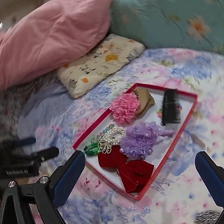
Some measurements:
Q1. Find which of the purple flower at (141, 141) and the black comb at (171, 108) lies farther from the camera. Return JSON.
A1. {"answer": "black comb"}

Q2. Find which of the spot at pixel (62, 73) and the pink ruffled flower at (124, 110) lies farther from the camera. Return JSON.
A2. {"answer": "spot at pixel (62, 73)"}

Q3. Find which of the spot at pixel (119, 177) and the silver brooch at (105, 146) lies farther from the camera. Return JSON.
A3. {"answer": "silver brooch at (105, 146)"}

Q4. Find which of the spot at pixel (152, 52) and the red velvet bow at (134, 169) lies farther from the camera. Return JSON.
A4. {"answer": "spot at pixel (152, 52)"}

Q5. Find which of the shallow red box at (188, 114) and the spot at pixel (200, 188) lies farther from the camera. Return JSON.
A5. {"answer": "shallow red box at (188, 114)"}

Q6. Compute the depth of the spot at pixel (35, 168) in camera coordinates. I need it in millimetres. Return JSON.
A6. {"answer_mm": 141}

